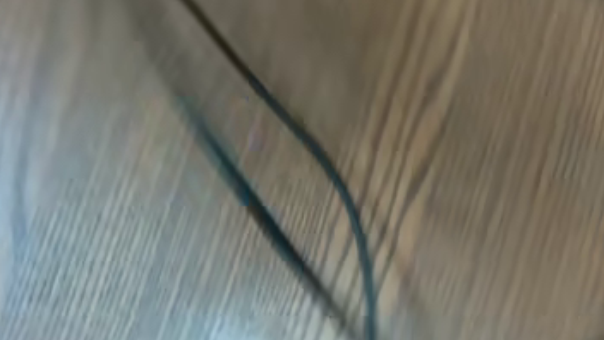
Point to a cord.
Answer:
(357, 229)

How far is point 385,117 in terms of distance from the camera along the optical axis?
25.9cm

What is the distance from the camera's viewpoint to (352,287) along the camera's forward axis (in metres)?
0.258

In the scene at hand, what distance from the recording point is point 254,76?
257mm

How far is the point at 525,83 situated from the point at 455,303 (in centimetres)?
11.2

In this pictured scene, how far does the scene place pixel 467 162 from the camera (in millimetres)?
261

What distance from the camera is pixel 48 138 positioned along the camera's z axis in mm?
253

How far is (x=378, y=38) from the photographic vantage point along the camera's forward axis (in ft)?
0.851

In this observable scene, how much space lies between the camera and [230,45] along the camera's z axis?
0.842 feet

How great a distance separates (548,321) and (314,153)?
14.2cm

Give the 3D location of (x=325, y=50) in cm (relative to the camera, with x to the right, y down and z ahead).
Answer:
(1.1, -5.5, 25.8)

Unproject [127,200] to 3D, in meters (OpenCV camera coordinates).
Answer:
(-0.076, 0.013, 0.254)

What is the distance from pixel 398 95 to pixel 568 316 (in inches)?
5.45

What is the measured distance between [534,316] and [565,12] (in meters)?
0.151

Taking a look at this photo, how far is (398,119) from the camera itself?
260 millimetres
